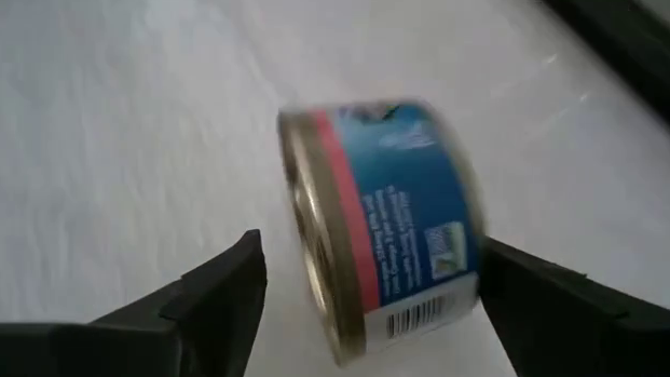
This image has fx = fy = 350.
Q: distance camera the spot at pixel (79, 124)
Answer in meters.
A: 0.192 m.
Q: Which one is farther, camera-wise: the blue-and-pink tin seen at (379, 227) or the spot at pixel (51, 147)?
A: The spot at pixel (51, 147).
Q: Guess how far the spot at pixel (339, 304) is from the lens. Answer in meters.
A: 0.083 m.
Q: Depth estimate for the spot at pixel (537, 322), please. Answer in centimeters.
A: 7.5 cm.
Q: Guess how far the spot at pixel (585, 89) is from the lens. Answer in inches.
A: 8.0 in.
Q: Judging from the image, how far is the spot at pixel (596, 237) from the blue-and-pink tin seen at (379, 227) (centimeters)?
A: 15.1 cm.
